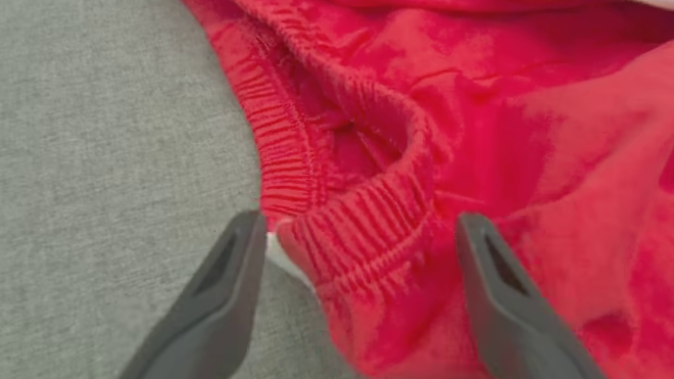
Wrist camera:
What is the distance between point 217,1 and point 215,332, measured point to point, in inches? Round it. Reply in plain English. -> It comes to 6 inches.
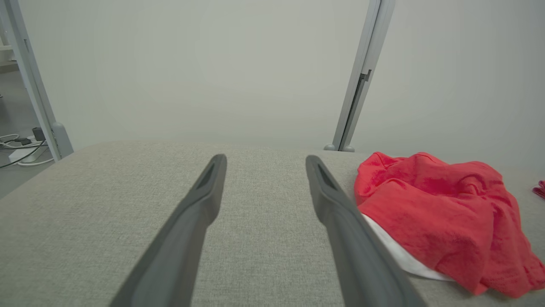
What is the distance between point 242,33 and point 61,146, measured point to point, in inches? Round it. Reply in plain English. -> It comes to 30 inches.
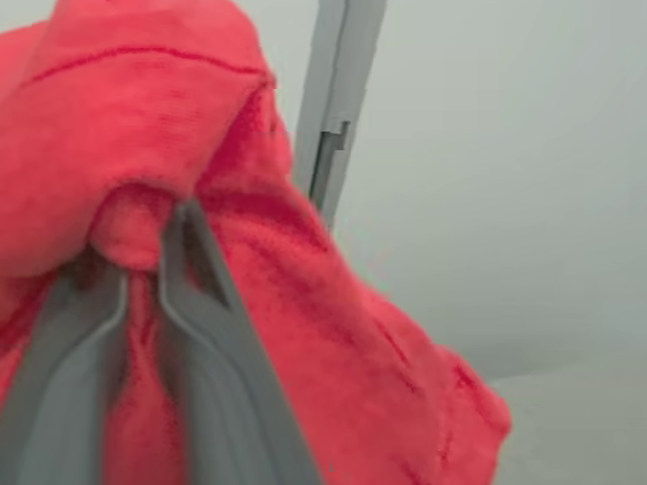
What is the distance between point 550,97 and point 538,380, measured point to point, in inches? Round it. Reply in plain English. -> It comes to 12 inches.
